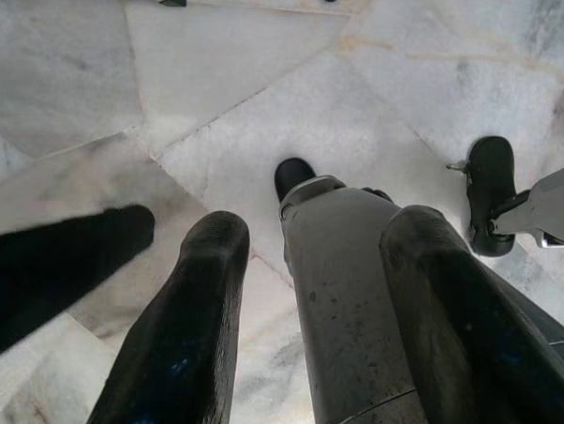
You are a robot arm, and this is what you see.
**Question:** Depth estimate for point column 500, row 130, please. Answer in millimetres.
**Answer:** 570 millimetres

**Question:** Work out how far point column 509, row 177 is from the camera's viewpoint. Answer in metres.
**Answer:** 0.56 metres

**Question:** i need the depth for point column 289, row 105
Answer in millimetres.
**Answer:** 564 millimetres

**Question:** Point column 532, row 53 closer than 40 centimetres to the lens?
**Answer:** No

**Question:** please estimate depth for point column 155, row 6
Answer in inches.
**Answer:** 21 inches

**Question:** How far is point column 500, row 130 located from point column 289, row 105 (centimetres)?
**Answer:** 33 centimetres

